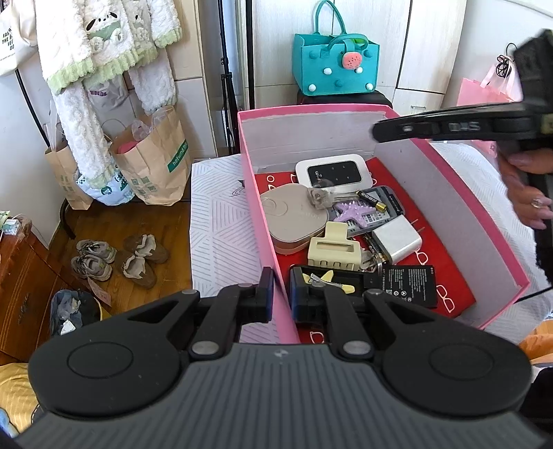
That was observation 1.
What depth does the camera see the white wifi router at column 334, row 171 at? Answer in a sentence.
The distance from the camera to the white wifi router at column 334, row 171 is 33.8 cm.

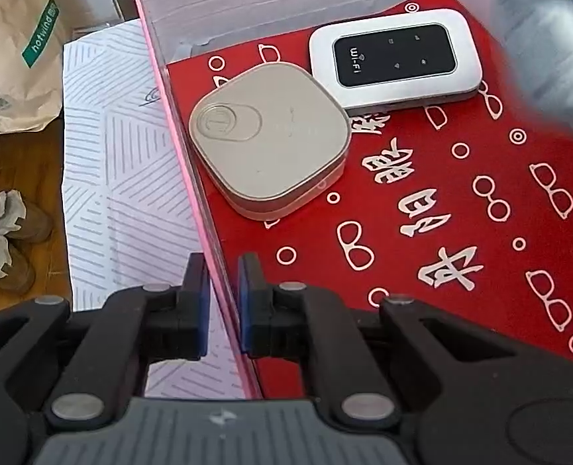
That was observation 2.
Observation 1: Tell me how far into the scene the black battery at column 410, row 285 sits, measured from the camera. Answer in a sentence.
The picture puts the black battery at column 410, row 285 at a depth of 22.3 cm.

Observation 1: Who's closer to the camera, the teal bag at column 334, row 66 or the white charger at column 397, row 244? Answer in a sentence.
Comparing how far the teal bag at column 334, row 66 and the white charger at column 397, row 244 are from the camera, the nearer is the white charger.

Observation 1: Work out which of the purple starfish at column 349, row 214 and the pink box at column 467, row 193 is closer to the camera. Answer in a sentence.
Measured from the camera, the closer of the purple starfish at column 349, row 214 and the pink box at column 467, row 193 is the pink box.

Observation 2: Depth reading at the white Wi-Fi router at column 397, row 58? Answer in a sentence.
The camera is separated from the white Wi-Fi router at column 397, row 58 by 27.2 cm.

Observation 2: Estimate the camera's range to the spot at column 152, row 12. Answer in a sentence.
The spot at column 152, row 12 is at a depth of 26.1 cm.

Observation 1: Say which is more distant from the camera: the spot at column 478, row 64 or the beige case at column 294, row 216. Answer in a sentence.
Of the two, the spot at column 478, row 64 and the beige case at column 294, row 216, the farther is the spot at column 478, row 64.

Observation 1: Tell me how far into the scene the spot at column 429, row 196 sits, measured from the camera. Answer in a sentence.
The spot at column 429, row 196 sits 26.8 cm from the camera.

